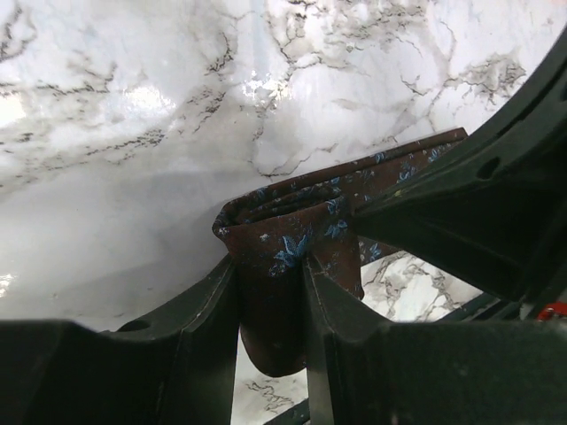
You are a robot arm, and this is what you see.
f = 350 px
The distance from the camera to the spot at pixel [322, 142] comes out to two hundred one millimetres.
From the viewpoint, the spot at pixel [276, 38] is farther than the spot at pixel [139, 236] by approximately twenty-four millimetres.
From the spot at pixel [178, 280] to the spot at pixel [70, 278] it is forty-four millimetres.
In this image, the depth of the spot at pixel [550, 283] is roughly one hundred nineteen millimetres.
